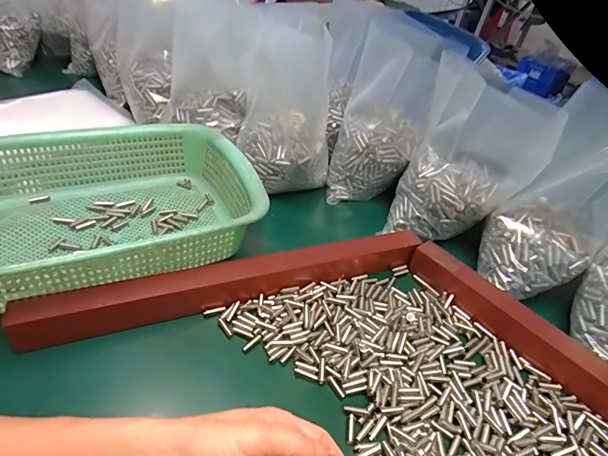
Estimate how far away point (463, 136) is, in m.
0.41
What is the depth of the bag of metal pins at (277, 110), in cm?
50.1
